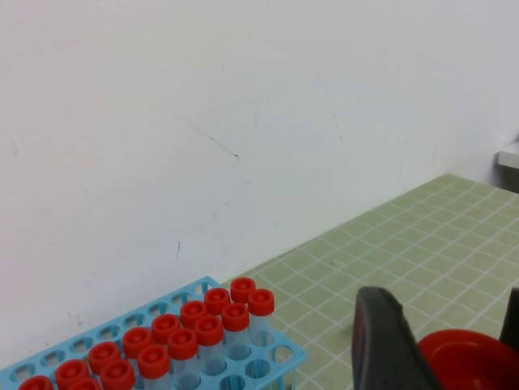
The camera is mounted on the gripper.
gripper opening for the red-capped test tube at (235, 314) ... 2.4 centimeters
length of the red-capped test tube at (235, 314) ... 6.3 centimeters
the red-capped test tube at (235, 314) depth ... 52.5 centimeters
